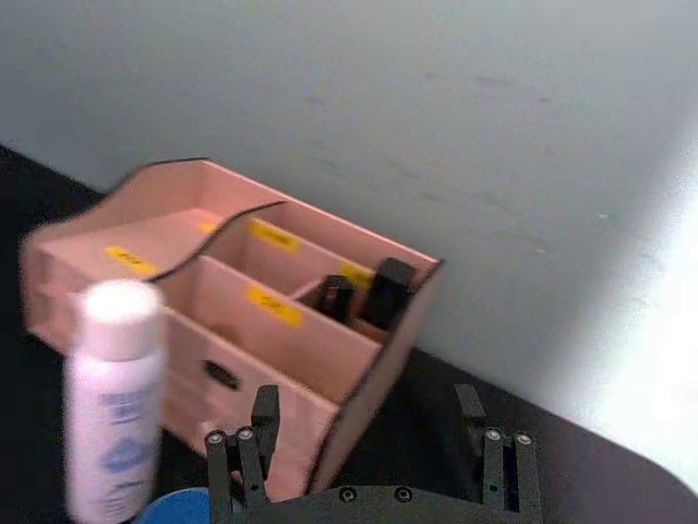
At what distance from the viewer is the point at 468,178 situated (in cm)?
43.1

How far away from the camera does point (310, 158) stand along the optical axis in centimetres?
49.3

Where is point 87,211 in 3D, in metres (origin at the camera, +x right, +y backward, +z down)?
(-0.219, -0.361, -0.043)

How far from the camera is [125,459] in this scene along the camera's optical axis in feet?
0.74

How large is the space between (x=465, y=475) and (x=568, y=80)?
34.6cm

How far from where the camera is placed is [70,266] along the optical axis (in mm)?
322

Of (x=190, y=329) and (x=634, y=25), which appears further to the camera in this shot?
(x=634, y=25)

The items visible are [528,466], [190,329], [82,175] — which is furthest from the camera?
[82,175]

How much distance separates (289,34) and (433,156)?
20.4 centimetres

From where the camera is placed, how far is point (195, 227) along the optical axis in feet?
1.42

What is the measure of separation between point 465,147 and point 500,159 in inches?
1.40

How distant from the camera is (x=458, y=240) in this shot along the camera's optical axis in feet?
1.49

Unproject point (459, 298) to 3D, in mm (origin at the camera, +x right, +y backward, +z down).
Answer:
(124, -472, 40)

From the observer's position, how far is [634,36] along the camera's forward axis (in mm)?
345

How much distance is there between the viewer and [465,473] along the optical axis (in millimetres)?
346

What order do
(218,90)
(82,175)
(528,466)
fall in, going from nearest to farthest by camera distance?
(528,466) < (218,90) < (82,175)

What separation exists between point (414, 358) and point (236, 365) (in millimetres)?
249

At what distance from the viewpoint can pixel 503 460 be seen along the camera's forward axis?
128 mm

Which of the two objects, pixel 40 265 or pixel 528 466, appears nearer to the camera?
pixel 528 466

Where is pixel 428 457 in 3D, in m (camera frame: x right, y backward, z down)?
(0.067, -0.351, 0.161)

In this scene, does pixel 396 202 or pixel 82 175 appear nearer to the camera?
pixel 396 202

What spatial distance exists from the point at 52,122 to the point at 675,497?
895 mm

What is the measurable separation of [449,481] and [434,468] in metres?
0.01
